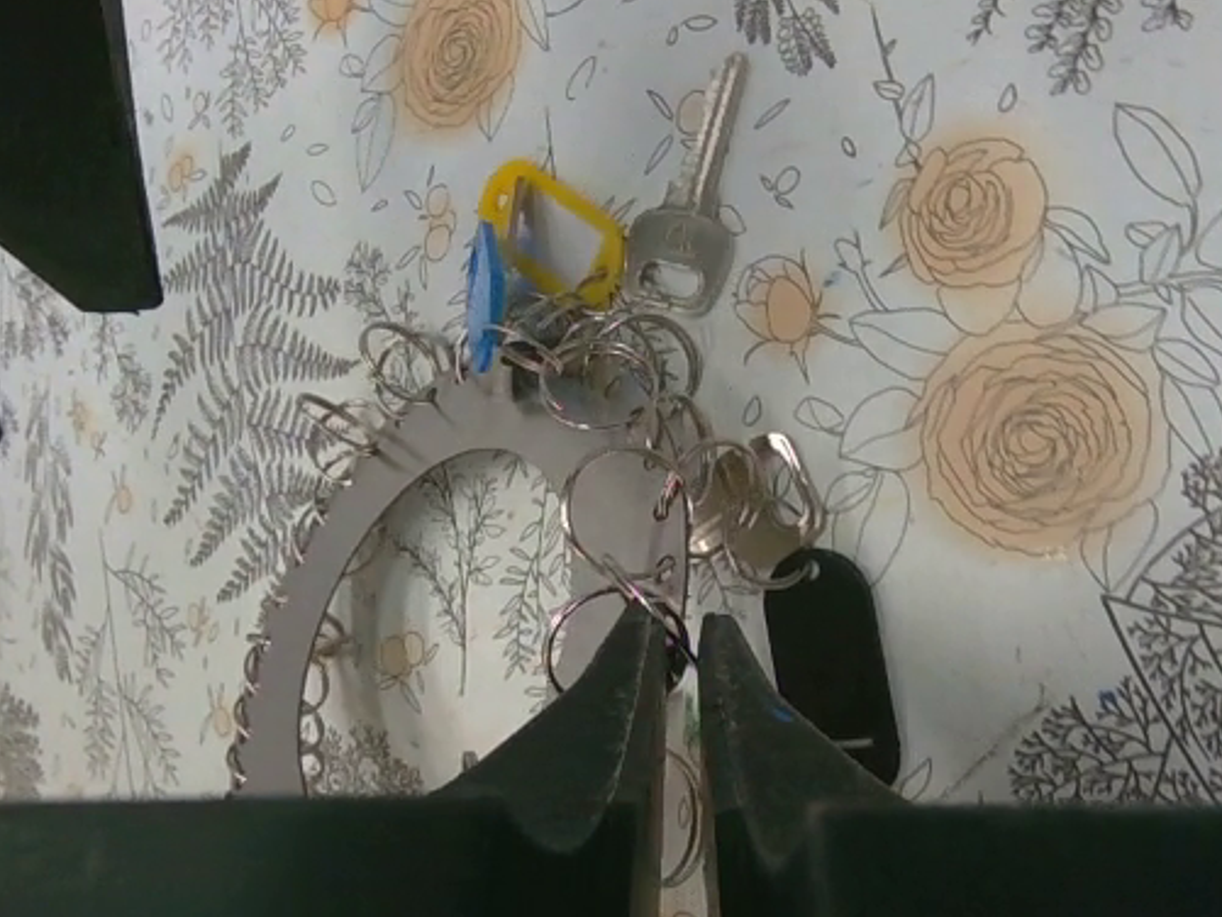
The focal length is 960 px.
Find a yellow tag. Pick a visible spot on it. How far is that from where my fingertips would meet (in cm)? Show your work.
Where the fingertips would meet: at (684, 631), depth ≈ 14.9 cm
Yellow tag: at (513, 191), depth ≈ 22.0 cm
Forward = object depth - fingertip depth = 22.0 - 14.9 = 7.1 cm
Right of the fingertips ≈ -4.0 cm
Down from the fingertips ≈ -9.3 cm
Total distance = √(forward² + right² + down²) = √(7.1² + (-4.0)² + (-9.3)²) = 12.4 cm
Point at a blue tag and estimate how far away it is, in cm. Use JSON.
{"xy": [486, 274], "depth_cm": 20.5}
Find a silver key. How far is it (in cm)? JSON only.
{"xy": [676, 245], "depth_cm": 20.0}
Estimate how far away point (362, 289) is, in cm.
25.3
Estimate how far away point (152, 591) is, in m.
0.305
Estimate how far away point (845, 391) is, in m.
0.180
